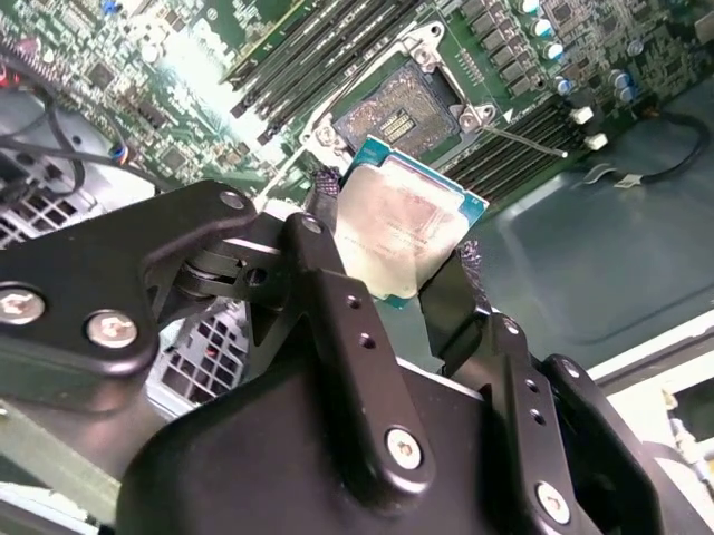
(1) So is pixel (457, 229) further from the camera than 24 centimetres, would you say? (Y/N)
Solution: N
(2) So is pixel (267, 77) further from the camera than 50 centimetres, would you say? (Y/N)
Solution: N
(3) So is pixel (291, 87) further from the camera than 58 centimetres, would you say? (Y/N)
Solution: N
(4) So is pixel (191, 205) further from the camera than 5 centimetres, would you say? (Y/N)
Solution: Y
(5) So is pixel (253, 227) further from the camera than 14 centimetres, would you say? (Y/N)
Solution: N
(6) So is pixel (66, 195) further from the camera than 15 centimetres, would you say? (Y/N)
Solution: Y
